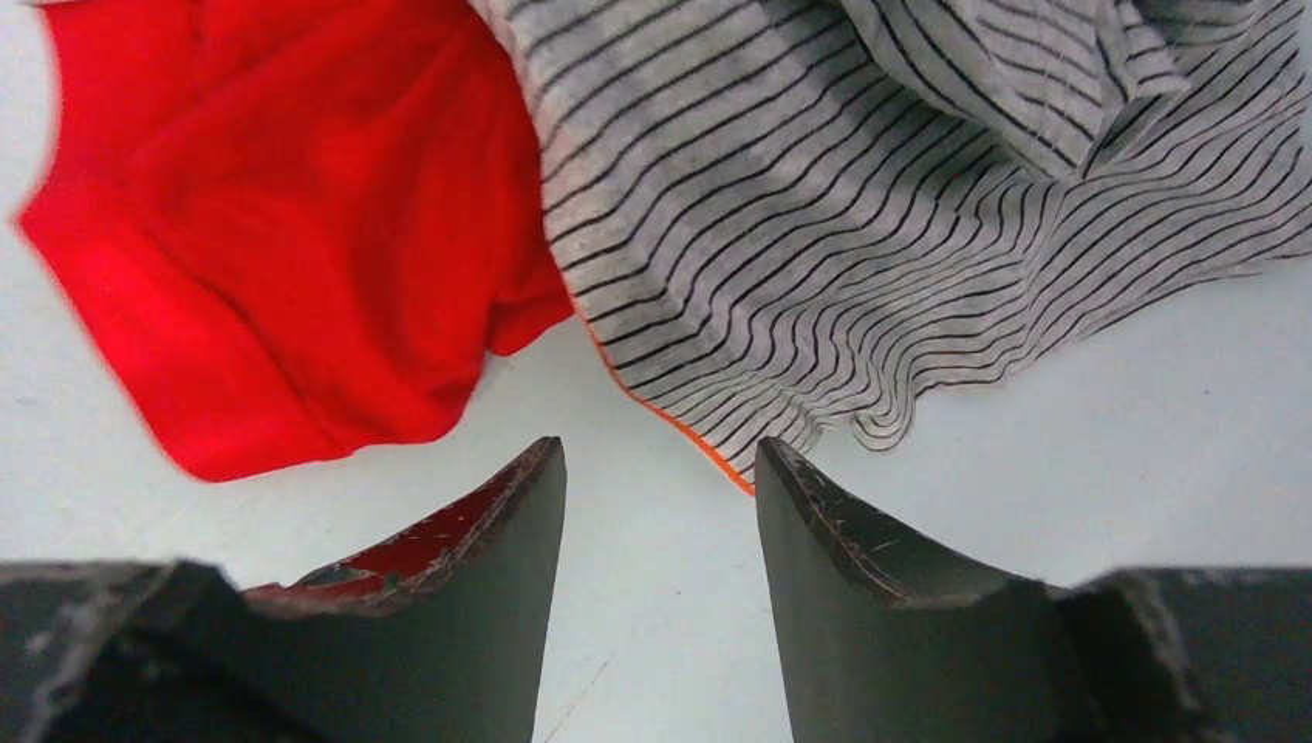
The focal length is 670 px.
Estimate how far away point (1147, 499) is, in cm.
23.0
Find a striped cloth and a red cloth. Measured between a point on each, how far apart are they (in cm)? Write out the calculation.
Striped cloth: pixel (881, 189), depth ≈ 15.0 cm
Red cloth: pixel (280, 220), depth ≈ 12.8 cm
Difference across the image ≈ 12.4 cm
Depth difference = 15.0 − 12.8 = 2.2 cm
Straight-line distance = √(difference across the image² + depth difference²) = √(12.4² + 2.2²) = 12.6 cm
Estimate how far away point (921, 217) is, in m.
0.156
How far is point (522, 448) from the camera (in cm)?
18.6
